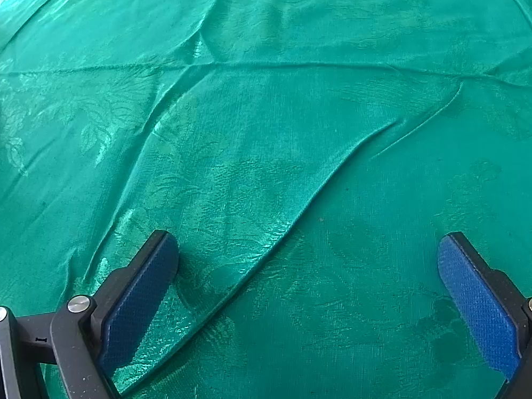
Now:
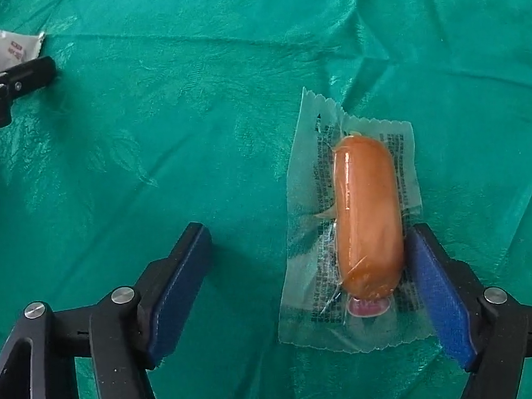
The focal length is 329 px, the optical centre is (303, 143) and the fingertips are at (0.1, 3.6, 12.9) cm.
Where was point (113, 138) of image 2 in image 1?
[11, 145]
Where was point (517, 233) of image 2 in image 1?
[310, 210]
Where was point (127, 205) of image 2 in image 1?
[8, 192]
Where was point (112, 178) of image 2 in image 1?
[4, 173]
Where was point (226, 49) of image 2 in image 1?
[95, 75]
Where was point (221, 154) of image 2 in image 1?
[68, 151]
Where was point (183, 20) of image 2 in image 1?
[75, 57]
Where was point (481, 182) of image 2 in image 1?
[274, 159]
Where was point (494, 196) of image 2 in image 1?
[289, 172]
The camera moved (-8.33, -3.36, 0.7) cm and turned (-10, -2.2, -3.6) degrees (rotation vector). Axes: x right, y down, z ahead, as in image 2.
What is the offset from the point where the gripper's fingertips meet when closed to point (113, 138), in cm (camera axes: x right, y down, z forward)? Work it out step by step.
Same point in image 1: (11, 145)
Lens distortion: too large to triangulate
Estimated depth ~ 14.3 cm
Right of the camera ~ -9.4 cm
Down from the camera ~ -0.2 cm
From the fingertips = (right, down, depth) - fingertips = (-9.4, -0.2, 14.3) - (0.1, 3.6, 12.9) = (-9.5, -3.8, 1.4) cm
Is that point where the fingertips would close? no
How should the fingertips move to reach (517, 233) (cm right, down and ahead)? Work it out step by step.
Same point in image 1: (310, 210)
Lens distortion: too large to triangulate
Estimated depth ~ 11.7 cm
Right of the camera ~ 9.3 cm
Down from the camera ~ 3.9 cm
From the fingertips = (right, down, depth) - fingertips = (9.3, 3.9, 11.7) - (0.1, 3.6, 12.9) = (9.2, 0.3, -1.2) cm
Is that point where the fingertips would close? no
